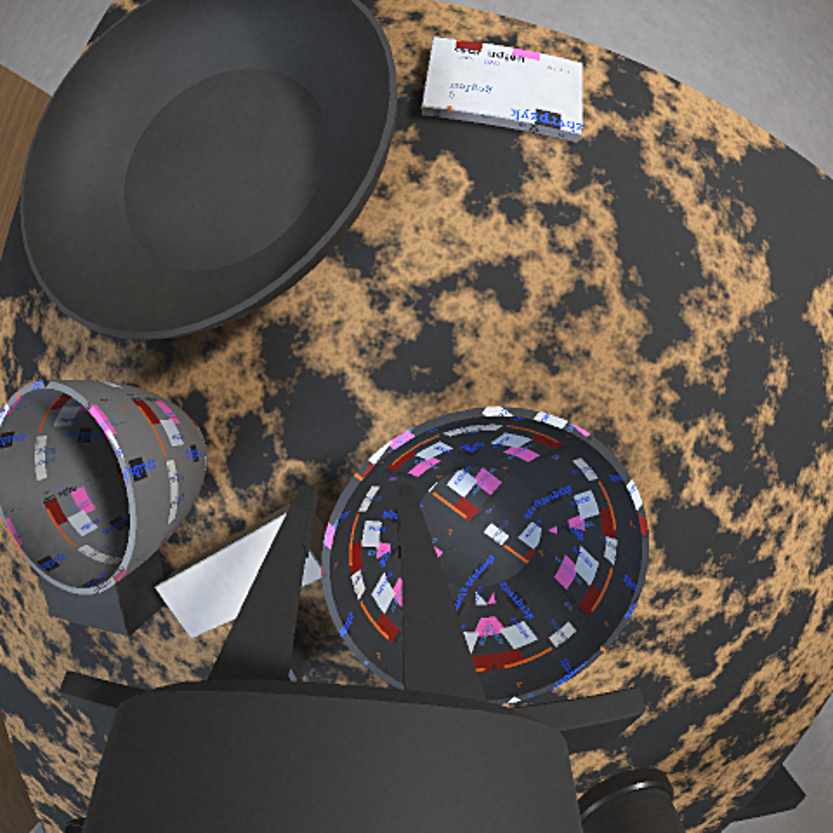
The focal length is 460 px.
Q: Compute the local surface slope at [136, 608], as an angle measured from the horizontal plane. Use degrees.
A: around 90 degrees
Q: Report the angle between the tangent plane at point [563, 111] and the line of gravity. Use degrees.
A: around 90 degrees
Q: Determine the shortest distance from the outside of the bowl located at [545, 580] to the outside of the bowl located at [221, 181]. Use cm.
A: around 8.0 cm
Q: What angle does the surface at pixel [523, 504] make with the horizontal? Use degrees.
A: around 0 degrees
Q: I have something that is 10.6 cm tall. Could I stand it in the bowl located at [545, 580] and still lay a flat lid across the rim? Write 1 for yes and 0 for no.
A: 0
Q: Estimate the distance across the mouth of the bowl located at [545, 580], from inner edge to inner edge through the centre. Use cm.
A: around 13.9 cm
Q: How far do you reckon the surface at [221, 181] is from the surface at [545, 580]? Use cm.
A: around 29.5 cm
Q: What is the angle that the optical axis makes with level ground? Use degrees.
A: around 84 degrees
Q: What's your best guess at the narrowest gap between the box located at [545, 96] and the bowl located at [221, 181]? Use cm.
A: around 2.8 cm
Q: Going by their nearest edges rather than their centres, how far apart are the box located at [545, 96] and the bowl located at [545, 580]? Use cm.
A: around 16.6 cm
